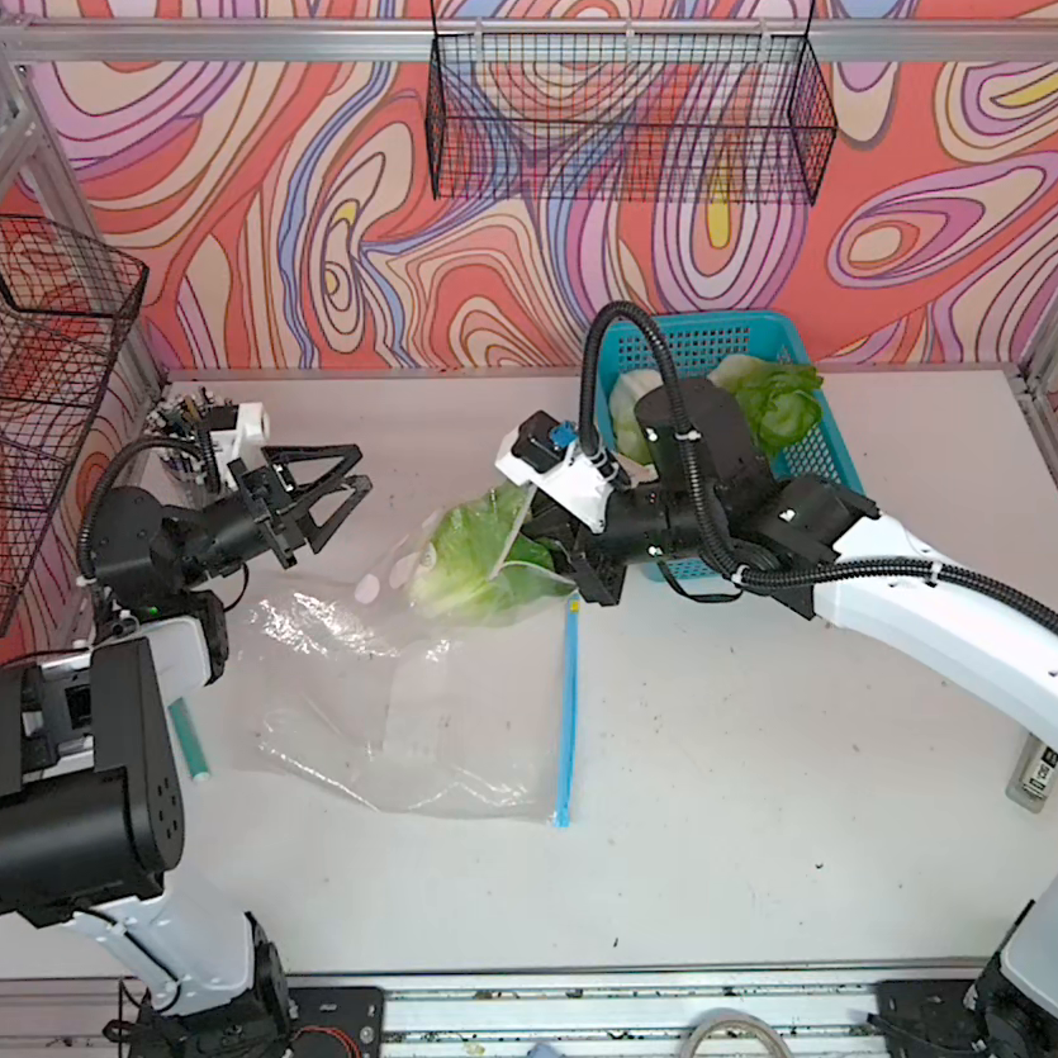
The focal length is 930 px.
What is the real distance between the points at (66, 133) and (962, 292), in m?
1.069
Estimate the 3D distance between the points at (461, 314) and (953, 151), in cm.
60.7
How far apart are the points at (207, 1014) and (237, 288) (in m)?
0.812
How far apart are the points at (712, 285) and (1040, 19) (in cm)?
43.5
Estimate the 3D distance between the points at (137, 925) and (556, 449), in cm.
37.8
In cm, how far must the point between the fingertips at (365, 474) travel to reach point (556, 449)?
23.6
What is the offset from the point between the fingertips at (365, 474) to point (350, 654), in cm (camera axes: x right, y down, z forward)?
-4.6, 18.7, 14.7
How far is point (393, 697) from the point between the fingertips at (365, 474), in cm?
25.3
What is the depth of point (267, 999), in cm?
67.0
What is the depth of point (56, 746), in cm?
52.3
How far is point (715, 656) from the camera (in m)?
0.970
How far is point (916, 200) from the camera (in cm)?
107.5
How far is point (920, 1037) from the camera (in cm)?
74.0
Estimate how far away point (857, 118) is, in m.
1.001
